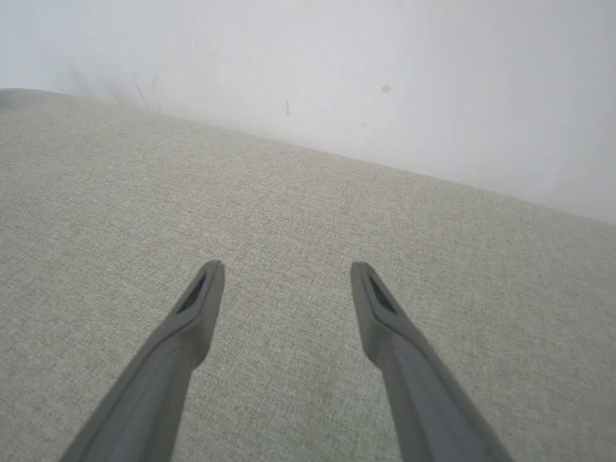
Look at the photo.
is the spot at pixel (165, 305) behind the spot at pixel (581, 158) depth-wise
Return a boolean. false
At what distance from the camera does the spot at pixel (452, 135) appear? 38.6cm
what is distance of the spot at pixel (11, 210) to the camera 21.7cm
quick check: the spot at pixel (70, 86) or the spot at pixel (228, 299) closer to cam? the spot at pixel (228, 299)
Camera-to-spot at pixel (258, 222) range? 22.9cm
Estimate the real-world distance between the spot at pixel (11, 210) and the spot at pixel (258, 222). 18.4cm
